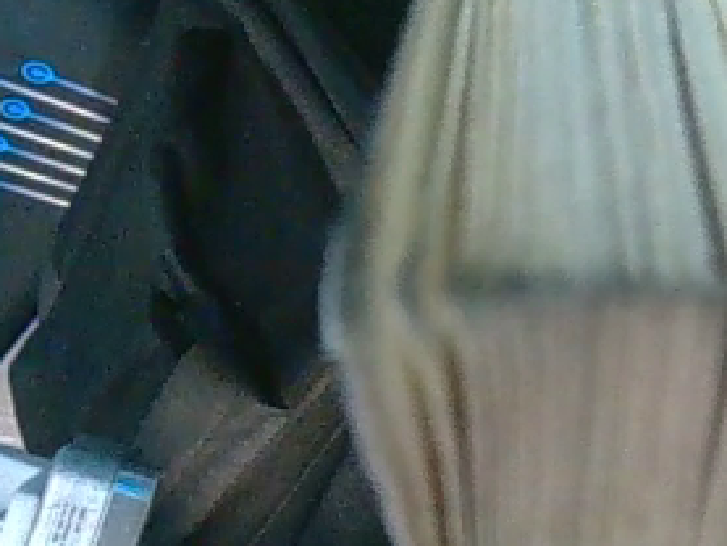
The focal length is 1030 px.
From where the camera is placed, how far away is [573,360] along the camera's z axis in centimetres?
4.3

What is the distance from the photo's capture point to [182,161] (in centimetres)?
43.5

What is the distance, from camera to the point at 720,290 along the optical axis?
0.136ft

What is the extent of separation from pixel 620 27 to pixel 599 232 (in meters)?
0.015

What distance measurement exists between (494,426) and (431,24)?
23 mm

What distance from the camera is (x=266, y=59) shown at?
1.324ft

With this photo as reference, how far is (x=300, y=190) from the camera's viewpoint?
38.4cm

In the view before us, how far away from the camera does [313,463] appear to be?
37.4cm

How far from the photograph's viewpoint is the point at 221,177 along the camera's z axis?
0.426m

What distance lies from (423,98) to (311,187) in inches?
12.99

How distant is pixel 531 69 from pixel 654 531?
0.078 ft

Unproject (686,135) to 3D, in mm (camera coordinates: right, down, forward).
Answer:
(16, -7, 49)

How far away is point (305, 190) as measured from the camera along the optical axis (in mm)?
383

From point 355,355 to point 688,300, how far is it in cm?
1.4

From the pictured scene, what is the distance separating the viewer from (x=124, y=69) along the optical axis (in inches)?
26.45

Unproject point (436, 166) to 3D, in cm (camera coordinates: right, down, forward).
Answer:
(0.4, -0.5, 4.8)

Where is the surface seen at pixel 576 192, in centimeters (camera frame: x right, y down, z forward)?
(1.0, -0.4, 4.6)
